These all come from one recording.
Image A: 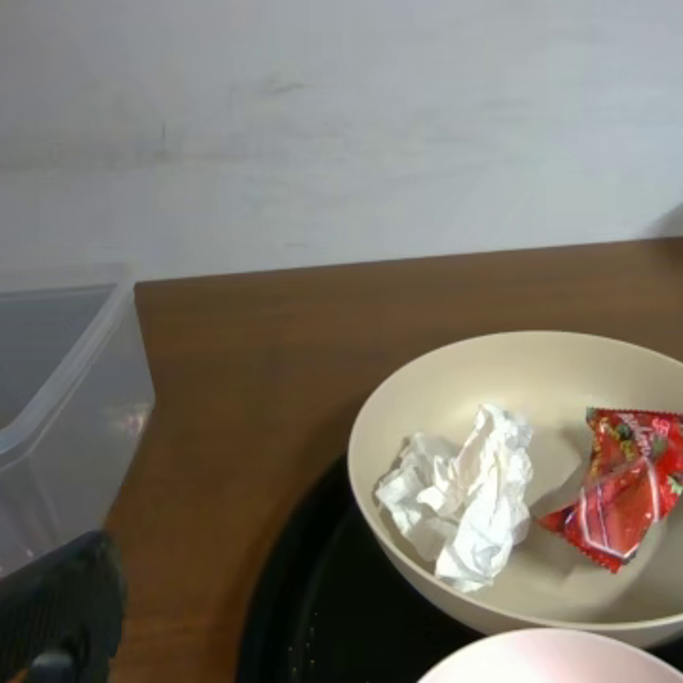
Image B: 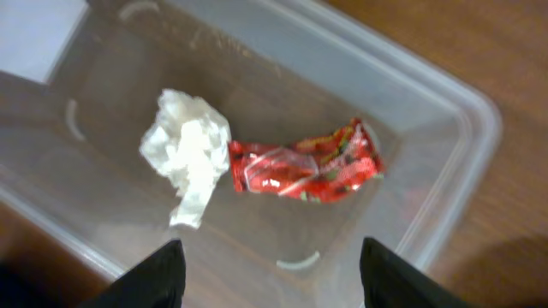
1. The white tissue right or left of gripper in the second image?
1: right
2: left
2
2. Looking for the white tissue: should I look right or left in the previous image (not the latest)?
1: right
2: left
1
